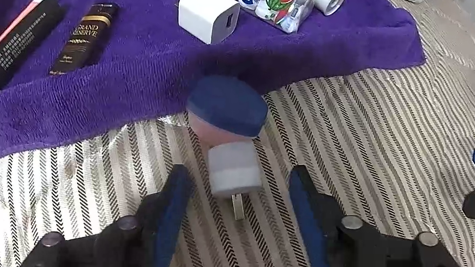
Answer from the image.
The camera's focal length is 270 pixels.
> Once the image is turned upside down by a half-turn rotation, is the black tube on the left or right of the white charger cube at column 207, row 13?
right
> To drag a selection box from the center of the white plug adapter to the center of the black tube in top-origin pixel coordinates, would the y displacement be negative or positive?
negative
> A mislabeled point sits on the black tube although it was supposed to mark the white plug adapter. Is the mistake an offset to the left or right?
left
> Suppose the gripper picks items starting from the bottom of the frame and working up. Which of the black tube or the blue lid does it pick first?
the blue lid
